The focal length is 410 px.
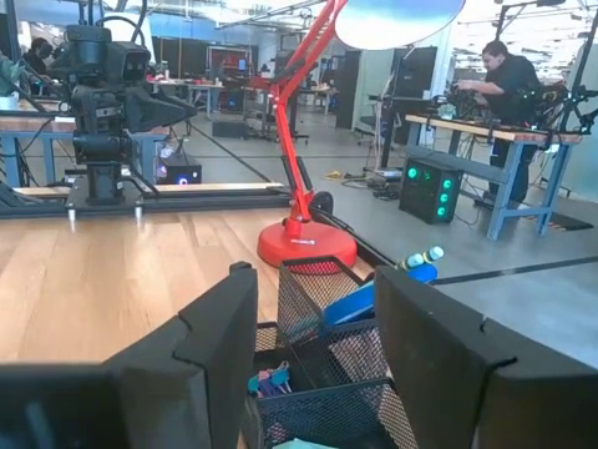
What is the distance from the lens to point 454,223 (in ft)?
11.633

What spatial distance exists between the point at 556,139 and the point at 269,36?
10.357 feet

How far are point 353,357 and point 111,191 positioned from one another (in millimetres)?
557

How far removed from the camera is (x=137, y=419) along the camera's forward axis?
42 millimetres

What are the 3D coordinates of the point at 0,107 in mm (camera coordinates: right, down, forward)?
(-1328, -519, 1728)

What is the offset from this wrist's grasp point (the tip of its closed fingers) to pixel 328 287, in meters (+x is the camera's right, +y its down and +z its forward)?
(0.020, 0.036, 0.249)

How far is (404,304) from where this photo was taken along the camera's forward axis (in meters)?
0.087

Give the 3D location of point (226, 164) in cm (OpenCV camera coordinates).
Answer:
(-72.4, -59.8, 399.9)

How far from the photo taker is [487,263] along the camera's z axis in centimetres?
278.5

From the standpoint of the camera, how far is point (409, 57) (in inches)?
165.14

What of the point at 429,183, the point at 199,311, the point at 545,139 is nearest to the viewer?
the point at 199,311

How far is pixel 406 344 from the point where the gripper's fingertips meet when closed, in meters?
0.030

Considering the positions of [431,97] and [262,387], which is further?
[431,97]

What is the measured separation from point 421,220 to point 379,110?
66.03 inches

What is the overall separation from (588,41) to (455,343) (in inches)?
170.29

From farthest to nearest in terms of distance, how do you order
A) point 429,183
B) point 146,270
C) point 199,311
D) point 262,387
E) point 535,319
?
point 429,183 > point 535,319 > point 146,270 > point 262,387 > point 199,311

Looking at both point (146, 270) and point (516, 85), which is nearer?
point (146, 270)

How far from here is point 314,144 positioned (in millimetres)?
5120

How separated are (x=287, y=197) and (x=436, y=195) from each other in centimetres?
288.2

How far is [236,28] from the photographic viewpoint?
464.0cm

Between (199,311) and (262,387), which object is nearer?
(199,311)

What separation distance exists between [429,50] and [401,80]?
1.213ft

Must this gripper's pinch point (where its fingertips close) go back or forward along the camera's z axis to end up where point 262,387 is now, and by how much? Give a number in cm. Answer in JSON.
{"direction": "forward", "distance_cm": 21.7}

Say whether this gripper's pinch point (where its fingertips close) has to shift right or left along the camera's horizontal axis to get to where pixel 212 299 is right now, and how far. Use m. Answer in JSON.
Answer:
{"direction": "left", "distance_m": 0.023}

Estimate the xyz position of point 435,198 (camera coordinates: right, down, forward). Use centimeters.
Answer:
(114.3, -21.5, 347.1)

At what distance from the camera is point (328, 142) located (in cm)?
514.5

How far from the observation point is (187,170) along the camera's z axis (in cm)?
283.2
